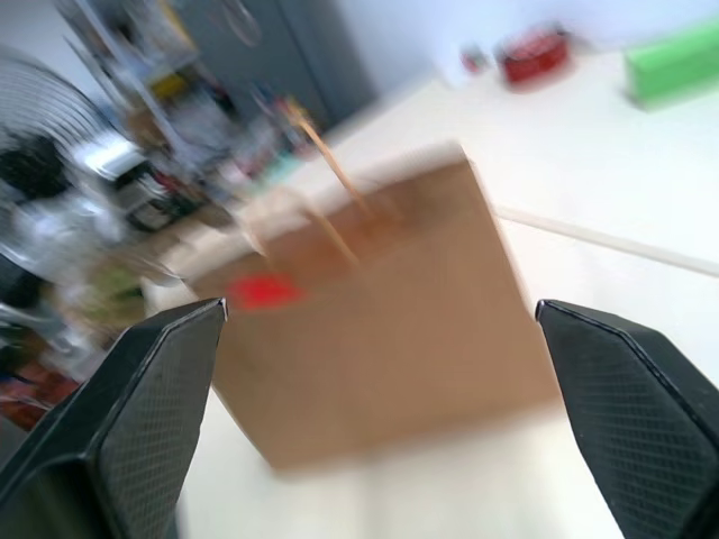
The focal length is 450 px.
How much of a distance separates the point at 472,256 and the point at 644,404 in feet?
0.45

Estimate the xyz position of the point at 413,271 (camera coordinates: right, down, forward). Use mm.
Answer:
(28, 1, 204)

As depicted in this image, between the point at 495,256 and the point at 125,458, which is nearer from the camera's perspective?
the point at 125,458

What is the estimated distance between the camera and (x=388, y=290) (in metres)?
0.21

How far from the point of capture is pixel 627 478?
0.07 metres

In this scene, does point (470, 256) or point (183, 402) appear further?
point (470, 256)

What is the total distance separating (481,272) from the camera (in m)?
0.20

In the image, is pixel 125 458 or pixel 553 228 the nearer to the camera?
pixel 125 458

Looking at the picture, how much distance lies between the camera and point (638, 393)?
0.219 ft

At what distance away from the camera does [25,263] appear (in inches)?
14.30

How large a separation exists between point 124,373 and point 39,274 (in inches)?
15.29

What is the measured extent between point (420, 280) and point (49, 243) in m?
0.30

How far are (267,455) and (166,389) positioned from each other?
0.759 feet

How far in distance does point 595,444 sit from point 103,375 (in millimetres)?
83

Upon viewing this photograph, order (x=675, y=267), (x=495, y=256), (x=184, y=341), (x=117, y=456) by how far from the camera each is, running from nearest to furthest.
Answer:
(x=117, y=456), (x=184, y=341), (x=495, y=256), (x=675, y=267)

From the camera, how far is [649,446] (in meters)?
0.07

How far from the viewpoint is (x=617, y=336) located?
73 millimetres

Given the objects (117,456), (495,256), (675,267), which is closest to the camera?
(117,456)

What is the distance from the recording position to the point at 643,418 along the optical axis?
6.6 centimetres

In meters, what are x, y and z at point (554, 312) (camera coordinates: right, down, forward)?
(0.044, 0.010, 0.097)

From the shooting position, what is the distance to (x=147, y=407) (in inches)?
2.53

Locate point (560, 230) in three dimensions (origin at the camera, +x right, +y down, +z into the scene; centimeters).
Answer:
(17.5, -3.3, 37.5)
